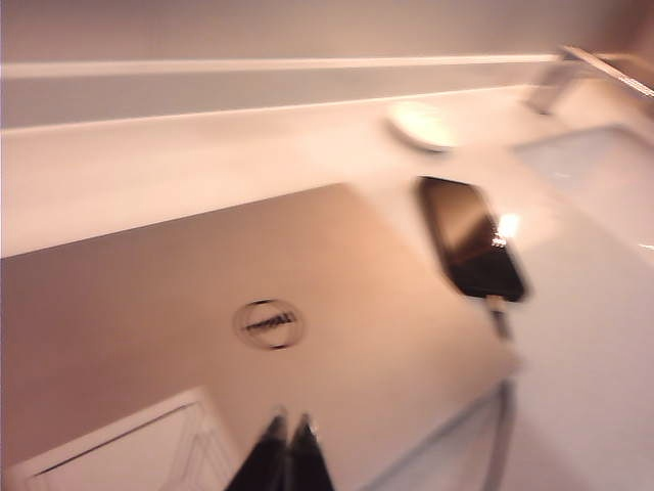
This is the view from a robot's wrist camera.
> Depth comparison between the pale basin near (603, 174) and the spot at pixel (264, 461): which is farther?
the pale basin near (603, 174)
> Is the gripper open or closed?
The gripper looks closed or nearly closed, with its two tips close together.
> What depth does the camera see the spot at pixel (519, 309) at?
433 millimeters
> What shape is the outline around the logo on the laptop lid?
A circle
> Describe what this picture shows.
A blurry view of a closed laptop on a pale counter beside a dark phone plugged into a cable, with a small white rounded object, a sink and a tap behind, and dark gripper tips at the bottom edge.
